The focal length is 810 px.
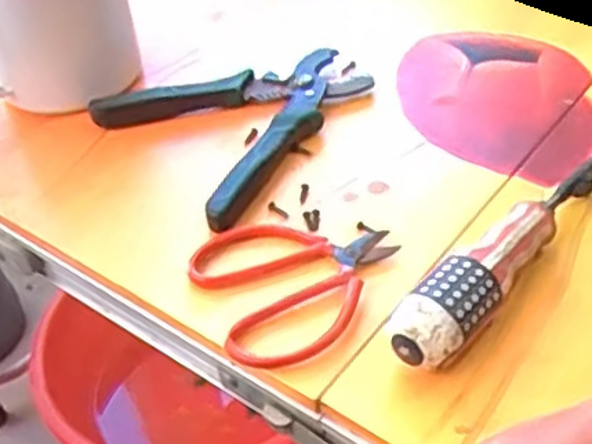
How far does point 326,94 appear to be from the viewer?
504 millimetres

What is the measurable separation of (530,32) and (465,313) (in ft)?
0.937

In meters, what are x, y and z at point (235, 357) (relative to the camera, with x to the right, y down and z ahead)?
(-0.028, 0.062, 0.371)

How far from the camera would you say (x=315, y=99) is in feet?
1.618

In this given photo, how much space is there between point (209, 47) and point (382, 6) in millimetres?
139

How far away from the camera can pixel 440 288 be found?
34.6 centimetres

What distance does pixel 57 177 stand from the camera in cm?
47.9

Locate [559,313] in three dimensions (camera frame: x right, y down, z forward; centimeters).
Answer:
(12.2, 4.3, 37.9)

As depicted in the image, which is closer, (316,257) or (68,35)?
(316,257)

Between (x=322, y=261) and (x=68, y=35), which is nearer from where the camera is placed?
(x=322, y=261)

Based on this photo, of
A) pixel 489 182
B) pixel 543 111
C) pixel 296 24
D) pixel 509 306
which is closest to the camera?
pixel 509 306

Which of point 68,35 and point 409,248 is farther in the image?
point 68,35

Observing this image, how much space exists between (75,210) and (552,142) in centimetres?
27.8

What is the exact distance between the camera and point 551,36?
54.8 cm

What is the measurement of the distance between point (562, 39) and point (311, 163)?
0.670ft

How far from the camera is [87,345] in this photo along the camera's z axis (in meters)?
0.985

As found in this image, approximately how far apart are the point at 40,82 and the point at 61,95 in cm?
1.5

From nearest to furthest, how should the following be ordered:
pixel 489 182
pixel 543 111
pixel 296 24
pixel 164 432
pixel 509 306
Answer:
1. pixel 509 306
2. pixel 489 182
3. pixel 543 111
4. pixel 296 24
5. pixel 164 432

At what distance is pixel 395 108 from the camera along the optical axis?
0.505m

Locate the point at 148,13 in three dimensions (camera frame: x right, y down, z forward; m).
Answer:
(-0.106, -0.150, 0.584)

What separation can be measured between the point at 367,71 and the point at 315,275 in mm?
181

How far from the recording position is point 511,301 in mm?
382

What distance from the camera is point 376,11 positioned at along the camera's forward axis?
1.960 feet
